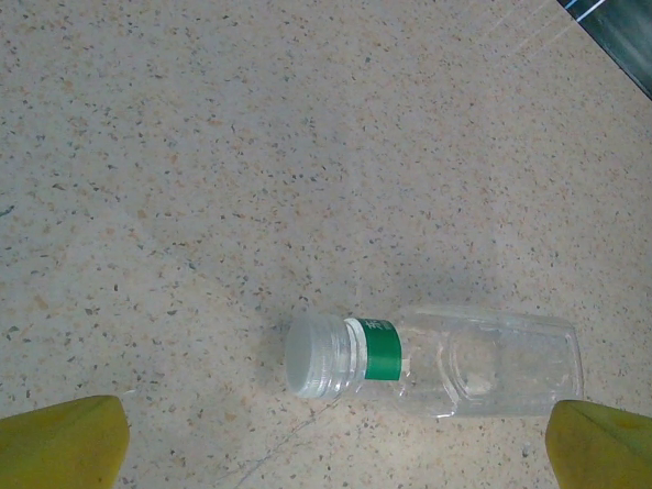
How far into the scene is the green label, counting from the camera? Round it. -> About 21 cm
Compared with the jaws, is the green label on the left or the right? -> Right
